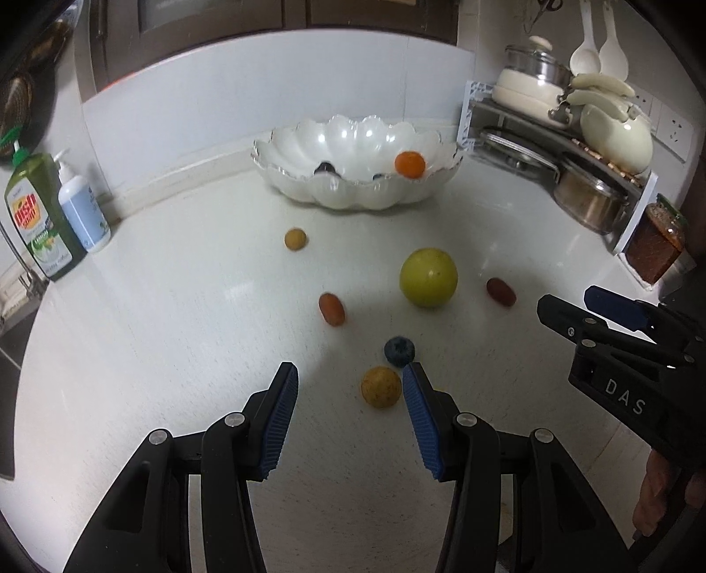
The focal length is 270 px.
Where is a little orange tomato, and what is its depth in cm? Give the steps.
Location: (332, 309)
Endpoints: (324, 293), (340, 325)
Size in pixels = sqrt((340 - 324)**2 + (325 - 293)**2) = 36 px
True size ~ 2.9 cm
Depth = focal length * true size / size in pixels = 270 * 2.9 / 36 = 21.8 cm
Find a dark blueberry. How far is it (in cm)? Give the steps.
Location: (399, 352)
Endpoints: (386, 360), (412, 342)
Size in pixels = sqrt((412 - 386)**2 + (360 - 342)**2) = 32 px
True size ~ 2.2 cm
Depth = focal length * true size / size in pixels = 270 * 2.2 / 32 = 18.6 cm
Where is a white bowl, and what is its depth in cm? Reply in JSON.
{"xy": [354, 194], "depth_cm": 25.6}
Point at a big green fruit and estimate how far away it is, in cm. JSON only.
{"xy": [429, 276], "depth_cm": 19.6}
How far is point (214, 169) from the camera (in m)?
0.382
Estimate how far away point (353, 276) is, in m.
0.244
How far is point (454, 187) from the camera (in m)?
0.367
